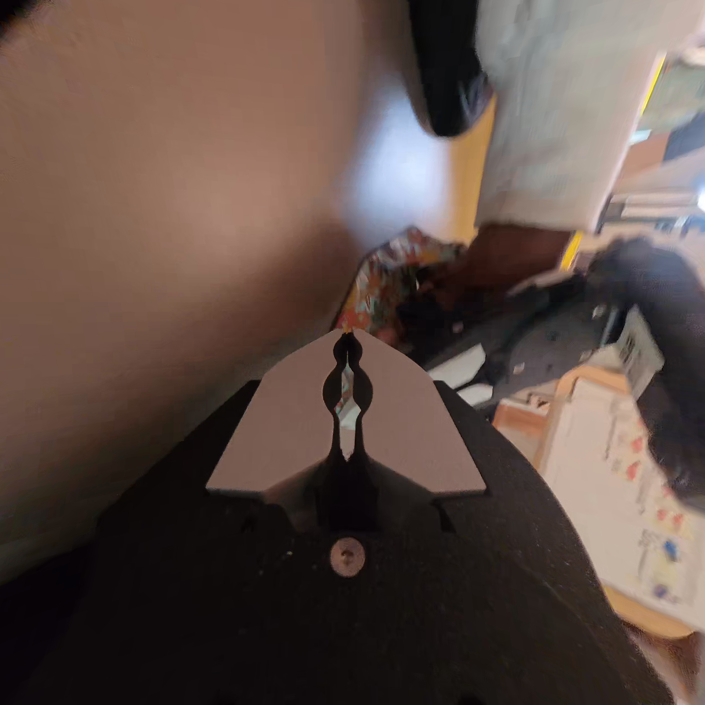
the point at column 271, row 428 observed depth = 7.8 cm
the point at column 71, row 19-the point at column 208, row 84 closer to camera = the point at column 71, row 19
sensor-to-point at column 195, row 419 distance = 10.2 cm
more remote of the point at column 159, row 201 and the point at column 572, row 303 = the point at column 572, row 303
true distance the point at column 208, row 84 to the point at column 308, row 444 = 9.7 cm
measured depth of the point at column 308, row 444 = 7.4 cm
